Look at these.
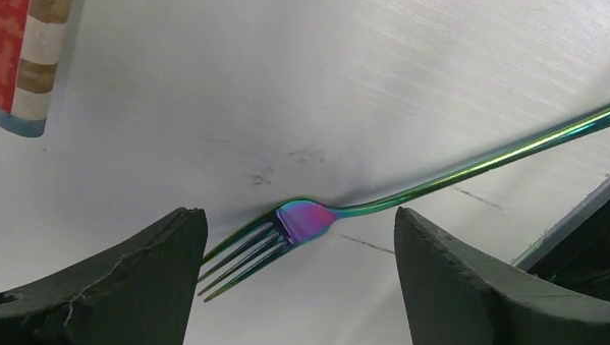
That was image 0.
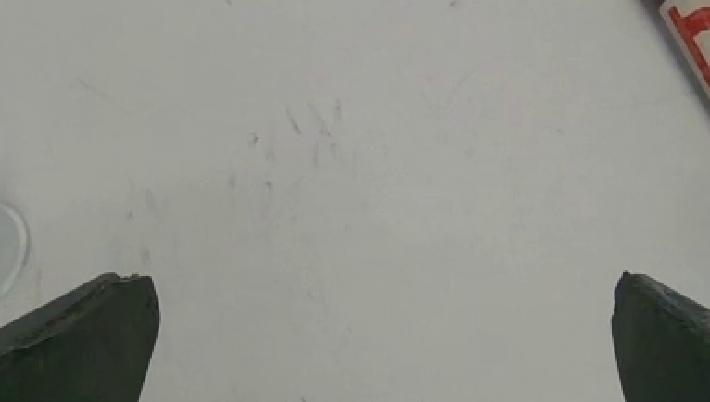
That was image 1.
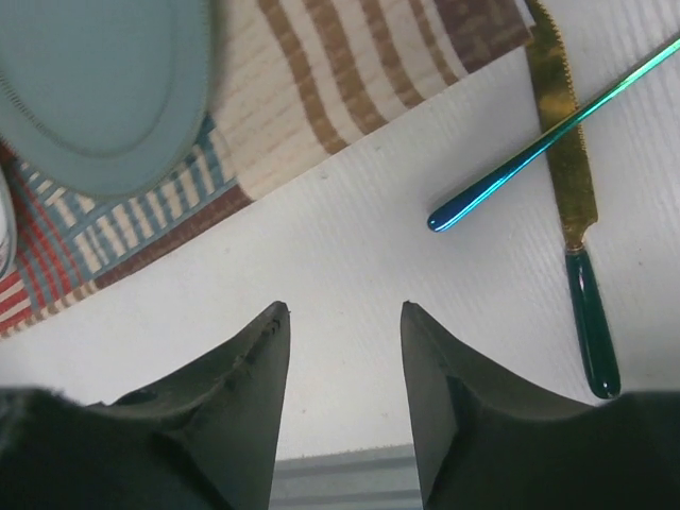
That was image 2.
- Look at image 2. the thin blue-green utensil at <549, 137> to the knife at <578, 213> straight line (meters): 0.037
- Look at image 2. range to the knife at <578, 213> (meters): 0.209
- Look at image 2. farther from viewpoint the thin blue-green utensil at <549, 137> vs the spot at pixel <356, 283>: spot at pixel <356, 283>
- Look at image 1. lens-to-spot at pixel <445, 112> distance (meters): 0.357
